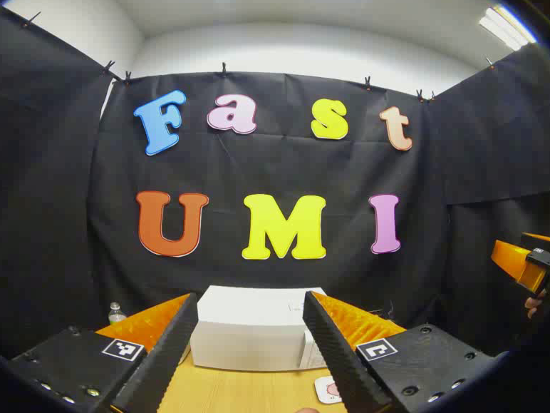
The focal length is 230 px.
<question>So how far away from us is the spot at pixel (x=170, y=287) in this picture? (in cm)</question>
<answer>About 79.7 centimetres</answer>
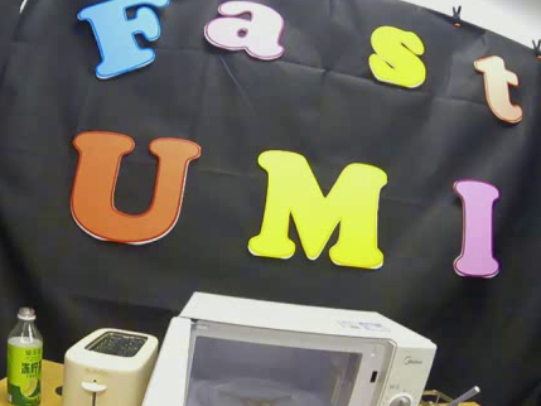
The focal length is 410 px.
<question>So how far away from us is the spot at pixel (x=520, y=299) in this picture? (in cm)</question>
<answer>About 96.9 centimetres</answer>
